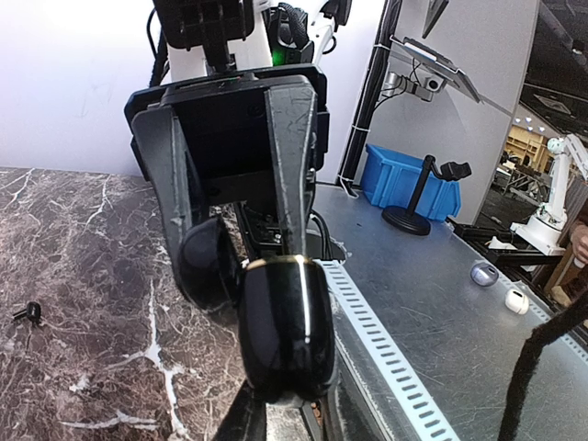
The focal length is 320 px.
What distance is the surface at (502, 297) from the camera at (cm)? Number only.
43.8

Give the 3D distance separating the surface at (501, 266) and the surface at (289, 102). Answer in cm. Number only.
65.4

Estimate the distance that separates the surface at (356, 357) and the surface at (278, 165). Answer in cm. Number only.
23.5

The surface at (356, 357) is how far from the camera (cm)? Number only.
27.8

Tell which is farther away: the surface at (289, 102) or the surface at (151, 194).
surface at (151, 194)

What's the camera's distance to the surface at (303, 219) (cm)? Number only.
10.5

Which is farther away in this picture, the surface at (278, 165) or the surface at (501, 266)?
surface at (501, 266)

